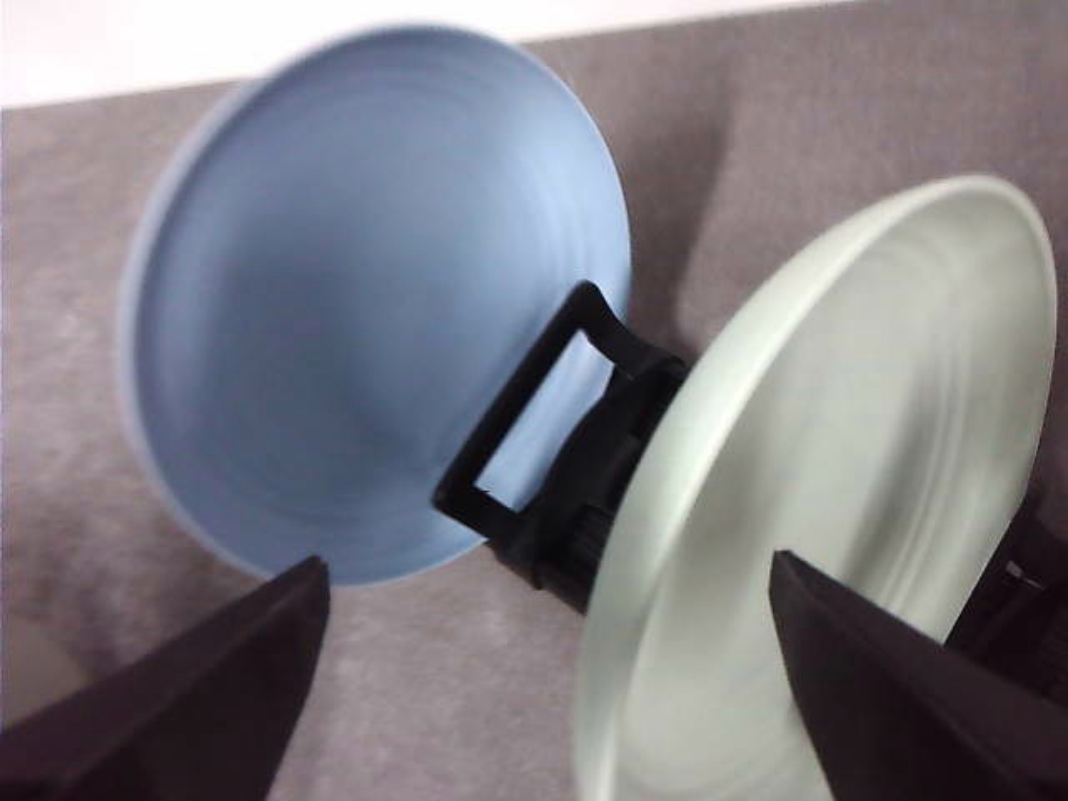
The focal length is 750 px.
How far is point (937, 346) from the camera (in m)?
0.225
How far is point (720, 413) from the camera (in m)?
0.127
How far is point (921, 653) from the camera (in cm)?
9.1
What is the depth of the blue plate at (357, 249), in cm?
24.2
